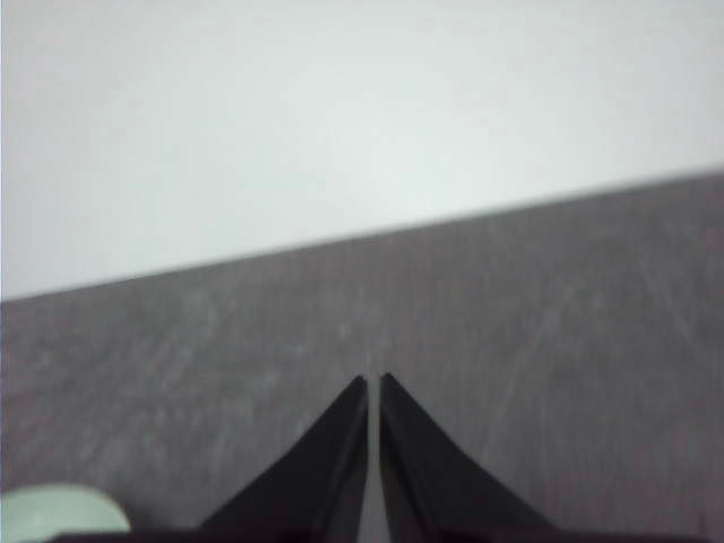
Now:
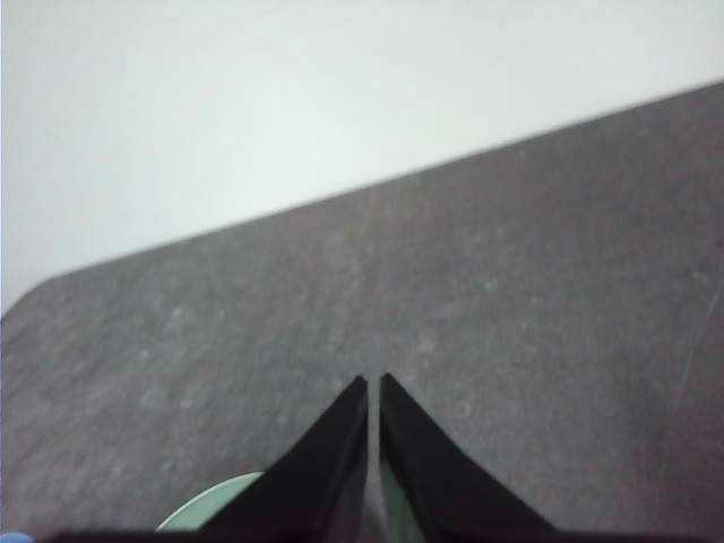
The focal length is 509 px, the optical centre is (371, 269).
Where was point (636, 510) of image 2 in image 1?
hidden
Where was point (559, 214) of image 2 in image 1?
[414, 281]
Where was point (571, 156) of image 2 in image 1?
[431, 243]
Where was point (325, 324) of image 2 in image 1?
[164, 365]
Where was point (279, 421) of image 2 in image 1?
[81, 455]
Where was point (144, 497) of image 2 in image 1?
out of view
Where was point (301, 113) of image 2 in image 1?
[185, 176]
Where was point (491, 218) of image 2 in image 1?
[354, 283]
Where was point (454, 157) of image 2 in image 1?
[329, 239]
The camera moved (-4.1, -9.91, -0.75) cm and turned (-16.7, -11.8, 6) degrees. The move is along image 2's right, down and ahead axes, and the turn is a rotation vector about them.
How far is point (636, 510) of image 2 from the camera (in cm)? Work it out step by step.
Match in image 1: hidden, so can't triangulate
Depth by eye: about 29.6 cm
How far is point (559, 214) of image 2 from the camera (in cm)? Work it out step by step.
Match in image 1: (414, 281)
Lens distortion: small
With the camera's turn undone = (414, 281) rotated by (16.7, 11.8, -6) degrees = (520, 115)
Parallax in y = 115 - 214 = -99 px
Pixels from centre = 115 - 269 = -154 px
Depth = (focal length * move down - pixels from centre * move ahead) / parallax = (509 * (-9.91) - (-154) * (-0.75)) / (-99) = (-5044.19 - 115.5) / (-99) = -5159.69 / (-99) = 52.1 cm
